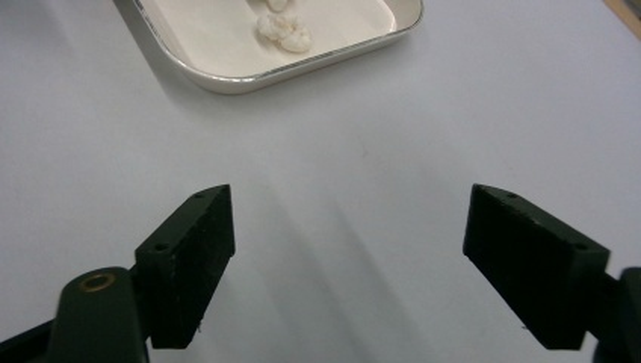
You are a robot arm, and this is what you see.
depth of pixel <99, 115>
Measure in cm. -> 13.1cm
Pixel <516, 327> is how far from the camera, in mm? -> 146mm
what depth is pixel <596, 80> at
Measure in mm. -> 246mm
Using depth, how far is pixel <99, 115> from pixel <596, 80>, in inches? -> 12.7in
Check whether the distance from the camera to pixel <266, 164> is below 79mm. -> No
